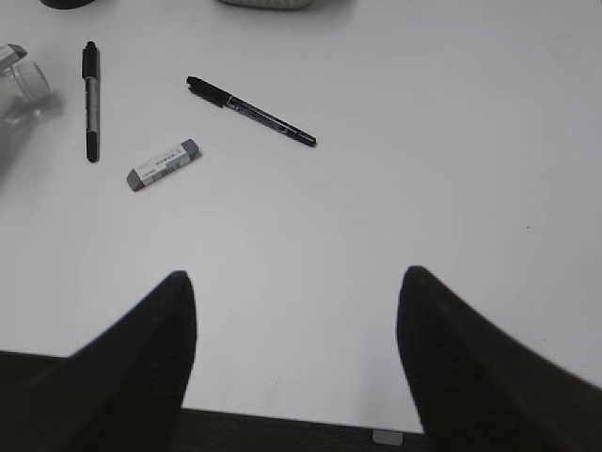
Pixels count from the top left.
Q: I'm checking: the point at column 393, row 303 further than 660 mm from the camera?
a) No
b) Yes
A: a)
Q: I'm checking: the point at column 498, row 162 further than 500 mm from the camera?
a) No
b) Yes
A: a)
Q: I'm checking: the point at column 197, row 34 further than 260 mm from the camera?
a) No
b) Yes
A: b)
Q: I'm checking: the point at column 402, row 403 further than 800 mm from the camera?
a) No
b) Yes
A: a)
